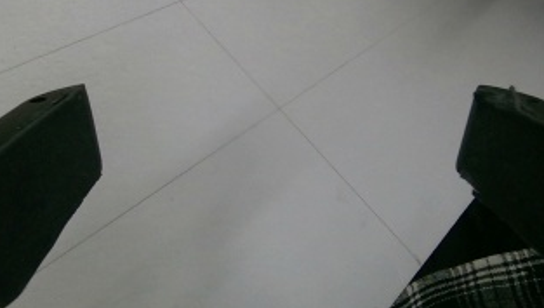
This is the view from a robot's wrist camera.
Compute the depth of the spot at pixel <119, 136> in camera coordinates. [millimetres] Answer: 177
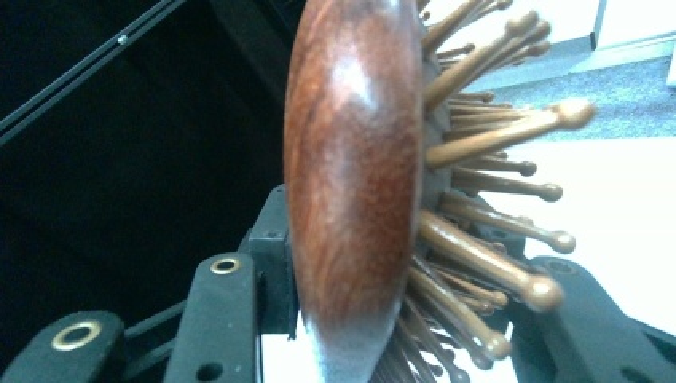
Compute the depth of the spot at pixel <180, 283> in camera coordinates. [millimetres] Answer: 1214
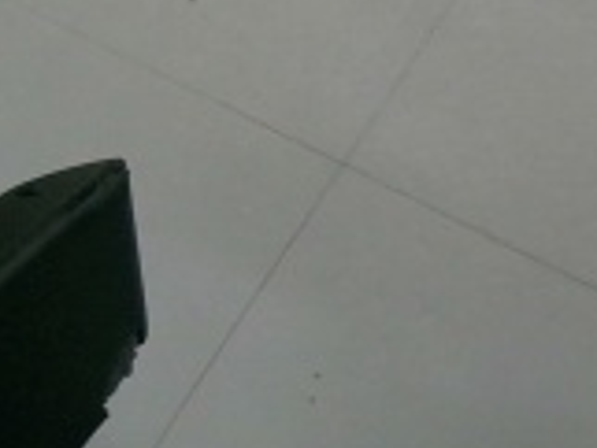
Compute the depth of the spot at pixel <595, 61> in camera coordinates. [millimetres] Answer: 193
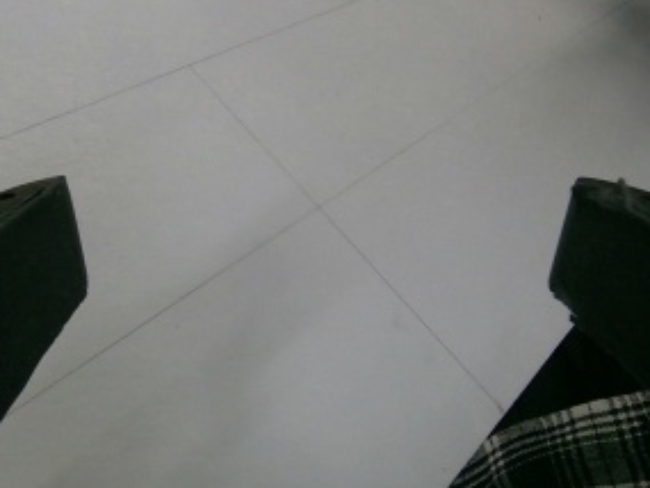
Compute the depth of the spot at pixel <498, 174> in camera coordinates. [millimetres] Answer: 257
